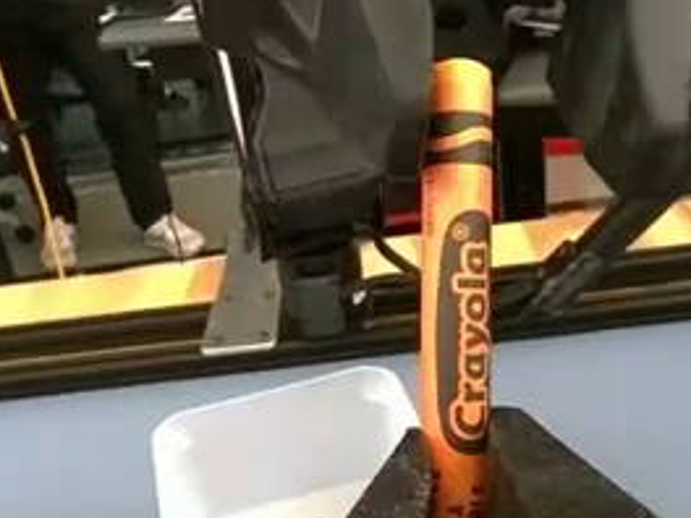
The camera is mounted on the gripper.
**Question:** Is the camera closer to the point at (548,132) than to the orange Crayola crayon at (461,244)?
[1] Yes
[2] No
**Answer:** [2] No

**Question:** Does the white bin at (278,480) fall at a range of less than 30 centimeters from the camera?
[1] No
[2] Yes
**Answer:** [1] No

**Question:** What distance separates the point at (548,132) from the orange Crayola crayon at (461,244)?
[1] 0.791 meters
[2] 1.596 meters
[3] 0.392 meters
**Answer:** [1] 0.791 meters

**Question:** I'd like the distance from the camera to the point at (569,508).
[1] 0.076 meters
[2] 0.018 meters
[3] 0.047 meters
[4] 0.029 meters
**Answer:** [1] 0.076 meters

